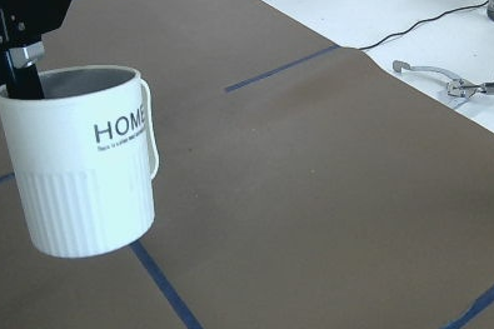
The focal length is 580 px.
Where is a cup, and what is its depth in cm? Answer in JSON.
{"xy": [83, 146], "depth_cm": 34.3}
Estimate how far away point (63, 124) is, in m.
0.335
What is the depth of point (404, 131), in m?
0.663
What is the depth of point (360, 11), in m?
1.150
